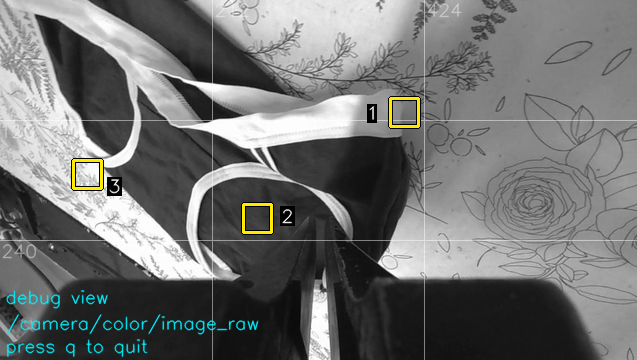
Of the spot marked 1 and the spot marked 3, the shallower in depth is the spot marked 1.
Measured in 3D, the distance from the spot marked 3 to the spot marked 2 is 19 cm.
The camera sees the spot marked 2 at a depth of 21 cm.
